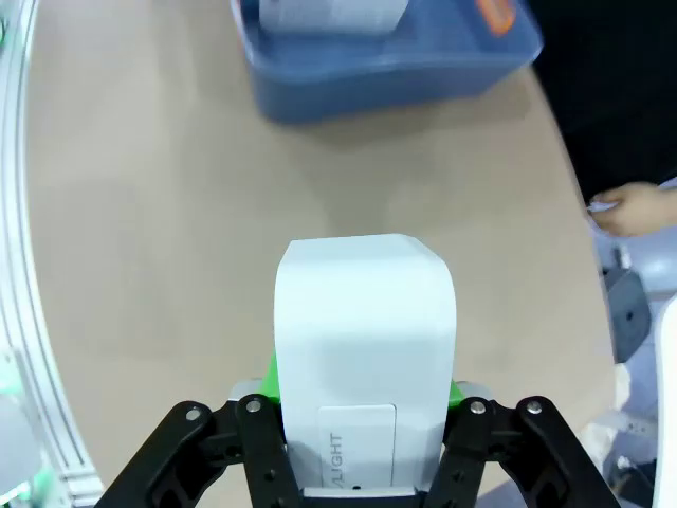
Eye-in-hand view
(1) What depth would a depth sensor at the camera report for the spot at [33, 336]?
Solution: Estimated at 391 mm.
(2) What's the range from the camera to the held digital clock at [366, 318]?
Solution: 91 mm.
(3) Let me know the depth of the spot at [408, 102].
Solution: The depth is 353 mm.
